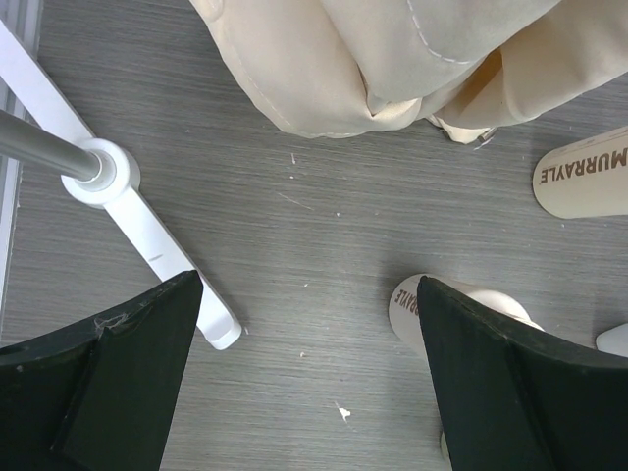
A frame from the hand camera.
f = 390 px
what sideways move puts the gripper in line with the cloth at (330, 68)? Answer in mm. Reply in plain English.
It comes to 7 millimetres right.
What's the range from the camera to the cloth at (330, 68)? Answer in mm. Reply in plain English.
Somewhere near 115 millimetres.
